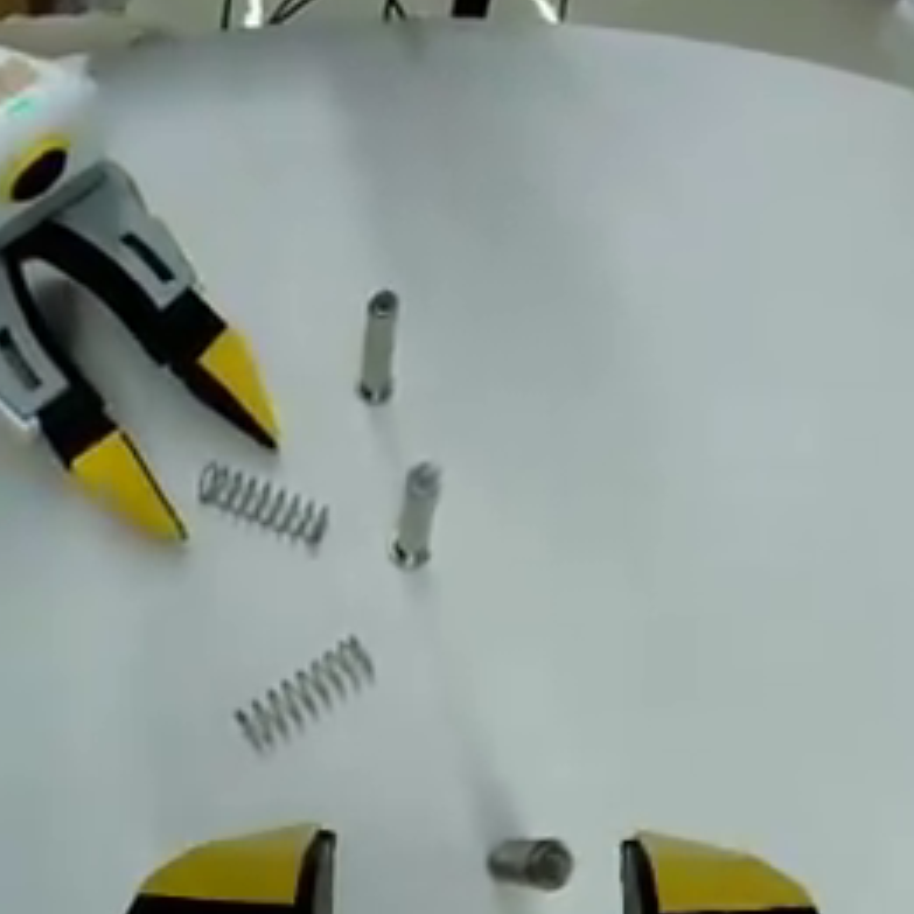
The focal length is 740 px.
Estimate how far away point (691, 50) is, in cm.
52.1
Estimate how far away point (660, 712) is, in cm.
27.4
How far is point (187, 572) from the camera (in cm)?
26.8
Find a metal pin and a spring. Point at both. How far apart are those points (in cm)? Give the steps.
Metal pin: at (421, 488), depth ~ 23.6 cm
Spring: at (337, 677), depth ~ 26.1 cm
Offset in the image plane ~ 7.4 cm
Depth offset = 26.1 - 23.6 = 2.5 cm
Straight-line distance = sqrt(offset in the image plane**2 + depth offset**2) = sqrt(7.4**2 + 2.5**2) = 7.8 cm
